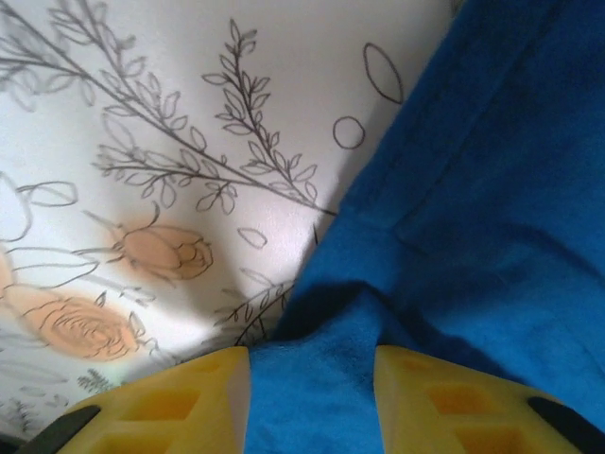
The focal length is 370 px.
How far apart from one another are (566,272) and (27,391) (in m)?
0.16

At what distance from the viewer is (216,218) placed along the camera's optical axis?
7.7 centimetres

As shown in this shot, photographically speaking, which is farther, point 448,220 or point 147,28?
point 448,220

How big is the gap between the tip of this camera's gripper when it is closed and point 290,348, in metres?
0.007

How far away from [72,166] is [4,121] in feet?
0.04

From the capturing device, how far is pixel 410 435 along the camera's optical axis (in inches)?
2.58

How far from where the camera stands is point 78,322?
9.6cm

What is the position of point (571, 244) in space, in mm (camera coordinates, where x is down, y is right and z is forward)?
(4, 56, 76)

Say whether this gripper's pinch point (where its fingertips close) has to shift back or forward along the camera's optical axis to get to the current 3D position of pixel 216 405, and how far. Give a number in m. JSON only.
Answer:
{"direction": "back", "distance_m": 0.029}

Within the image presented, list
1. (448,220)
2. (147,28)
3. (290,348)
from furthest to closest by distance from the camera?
(290,348)
(448,220)
(147,28)

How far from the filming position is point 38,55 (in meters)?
0.06

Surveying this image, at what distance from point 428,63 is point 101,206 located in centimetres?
6.7

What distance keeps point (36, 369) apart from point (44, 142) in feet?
0.26

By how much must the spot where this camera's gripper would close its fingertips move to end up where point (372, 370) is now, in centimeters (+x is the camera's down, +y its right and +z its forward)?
(0.4, 1.6, 0.6)

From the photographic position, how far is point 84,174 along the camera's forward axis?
70mm

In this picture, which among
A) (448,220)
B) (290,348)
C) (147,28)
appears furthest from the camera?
(290,348)

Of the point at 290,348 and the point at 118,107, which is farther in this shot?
the point at 290,348

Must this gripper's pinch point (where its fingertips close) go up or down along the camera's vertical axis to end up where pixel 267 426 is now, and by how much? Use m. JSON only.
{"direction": "down", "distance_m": 0.035}

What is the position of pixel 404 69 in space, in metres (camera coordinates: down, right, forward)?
(-0.026, 0.016, 0.060)

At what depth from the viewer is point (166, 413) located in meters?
0.07

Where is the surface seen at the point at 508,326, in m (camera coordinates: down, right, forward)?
(0.025, 0.051, 0.092)

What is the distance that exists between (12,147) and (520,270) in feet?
0.34

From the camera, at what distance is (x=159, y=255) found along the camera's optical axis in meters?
0.08

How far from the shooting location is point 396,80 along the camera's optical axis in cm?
6.1

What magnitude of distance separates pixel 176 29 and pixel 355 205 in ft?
0.14

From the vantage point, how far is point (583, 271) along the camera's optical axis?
8.0 cm
